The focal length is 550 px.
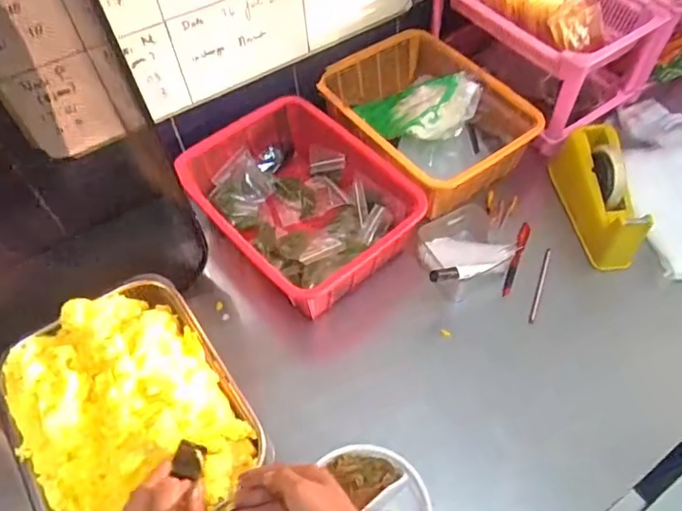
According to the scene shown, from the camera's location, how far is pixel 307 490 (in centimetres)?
42.3

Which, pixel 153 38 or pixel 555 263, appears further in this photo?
pixel 555 263

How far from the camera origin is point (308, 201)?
812mm

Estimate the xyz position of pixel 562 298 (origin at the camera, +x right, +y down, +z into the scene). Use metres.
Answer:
(0.372, 0.073, 0.908)

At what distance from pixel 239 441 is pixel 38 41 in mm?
483

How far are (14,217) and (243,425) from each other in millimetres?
437

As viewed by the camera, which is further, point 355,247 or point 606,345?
point 606,345

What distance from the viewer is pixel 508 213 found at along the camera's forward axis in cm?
80.0

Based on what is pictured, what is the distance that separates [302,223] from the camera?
814 mm

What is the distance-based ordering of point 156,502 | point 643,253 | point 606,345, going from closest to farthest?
point 156,502, point 643,253, point 606,345

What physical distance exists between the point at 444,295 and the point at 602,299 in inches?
10.76

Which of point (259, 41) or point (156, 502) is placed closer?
point (156, 502)

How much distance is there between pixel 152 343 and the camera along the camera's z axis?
60.3cm

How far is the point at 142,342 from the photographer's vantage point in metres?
0.606

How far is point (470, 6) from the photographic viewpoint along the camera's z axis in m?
0.835

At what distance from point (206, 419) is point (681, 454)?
4.428 ft

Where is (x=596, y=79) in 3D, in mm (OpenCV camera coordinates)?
(422, -291, 890)

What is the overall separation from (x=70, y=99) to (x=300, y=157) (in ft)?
1.079

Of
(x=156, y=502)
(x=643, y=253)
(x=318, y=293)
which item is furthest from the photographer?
(x=643, y=253)

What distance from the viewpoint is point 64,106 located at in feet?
2.220

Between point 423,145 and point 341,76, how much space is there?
18.6 cm

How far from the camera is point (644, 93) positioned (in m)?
0.880

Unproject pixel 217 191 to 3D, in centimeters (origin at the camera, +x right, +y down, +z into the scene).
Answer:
(-17.8, -9.3, 80.1)
